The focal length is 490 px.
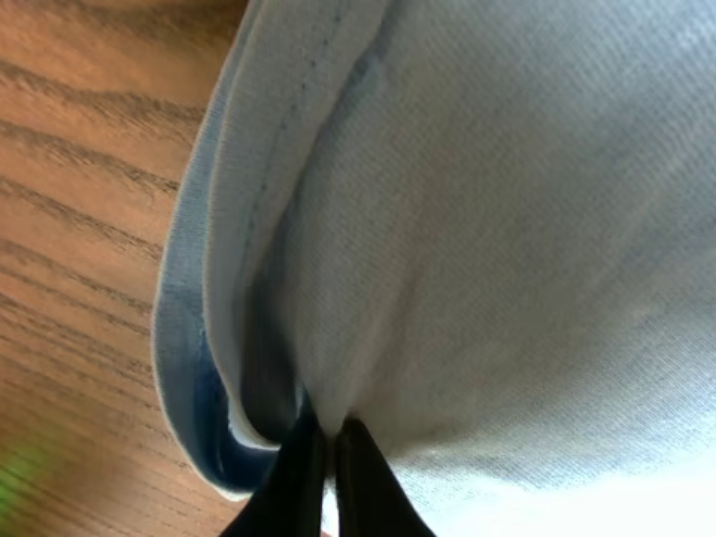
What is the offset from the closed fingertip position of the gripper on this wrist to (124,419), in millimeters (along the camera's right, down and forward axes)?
(-43, -2, 4)

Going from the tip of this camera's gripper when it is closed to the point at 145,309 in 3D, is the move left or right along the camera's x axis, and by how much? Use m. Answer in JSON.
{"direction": "left", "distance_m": 0.033}

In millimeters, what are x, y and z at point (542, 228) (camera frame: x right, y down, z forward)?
(26, -6, 71)

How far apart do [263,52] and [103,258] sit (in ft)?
0.149

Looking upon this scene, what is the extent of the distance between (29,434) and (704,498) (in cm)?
13.8

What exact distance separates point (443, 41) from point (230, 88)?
0.095ft

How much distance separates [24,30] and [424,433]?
0.296ft

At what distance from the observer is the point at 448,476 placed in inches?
3.72

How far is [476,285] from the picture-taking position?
7.6 cm

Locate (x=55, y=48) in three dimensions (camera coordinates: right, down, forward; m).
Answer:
(-0.043, -0.032, 0.067)

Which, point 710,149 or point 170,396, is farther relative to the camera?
point 170,396

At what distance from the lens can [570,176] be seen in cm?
6.7

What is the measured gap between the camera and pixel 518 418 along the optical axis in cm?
8.6

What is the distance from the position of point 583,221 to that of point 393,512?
0.155 ft

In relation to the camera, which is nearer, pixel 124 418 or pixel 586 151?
pixel 586 151

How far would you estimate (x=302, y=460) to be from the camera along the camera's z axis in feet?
0.242

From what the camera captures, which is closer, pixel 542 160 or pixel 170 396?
pixel 542 160

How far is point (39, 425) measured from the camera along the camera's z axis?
10.2 centimetres

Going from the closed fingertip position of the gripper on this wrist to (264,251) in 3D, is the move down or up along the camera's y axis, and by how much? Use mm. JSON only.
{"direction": "up", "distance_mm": 37}

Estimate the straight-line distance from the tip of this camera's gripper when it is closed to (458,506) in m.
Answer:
0.030

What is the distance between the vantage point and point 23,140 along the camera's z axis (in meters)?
0.073

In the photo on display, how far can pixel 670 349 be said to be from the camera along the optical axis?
7.7 centimetres

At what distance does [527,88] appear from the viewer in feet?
0.205

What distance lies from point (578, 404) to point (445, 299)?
0.100 ft

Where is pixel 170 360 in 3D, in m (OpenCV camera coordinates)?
(-0.034, 0.017, 0.087)
